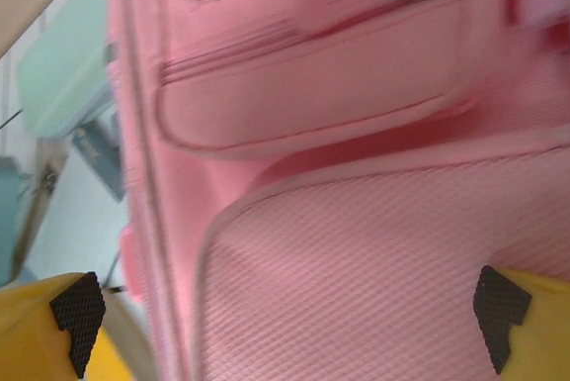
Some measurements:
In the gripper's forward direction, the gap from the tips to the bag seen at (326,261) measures 2 centimeters.
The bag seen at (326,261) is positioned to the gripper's right.
